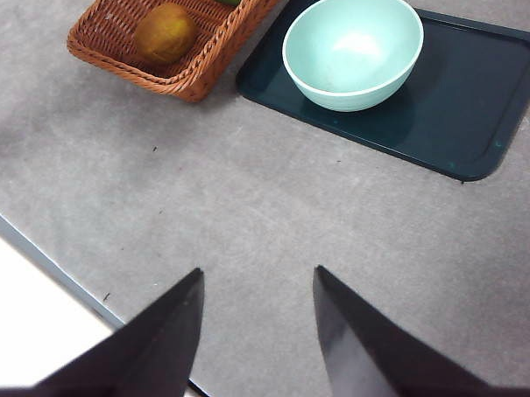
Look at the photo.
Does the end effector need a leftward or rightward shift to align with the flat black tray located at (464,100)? right
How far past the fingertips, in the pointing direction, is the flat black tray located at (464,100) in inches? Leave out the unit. 10
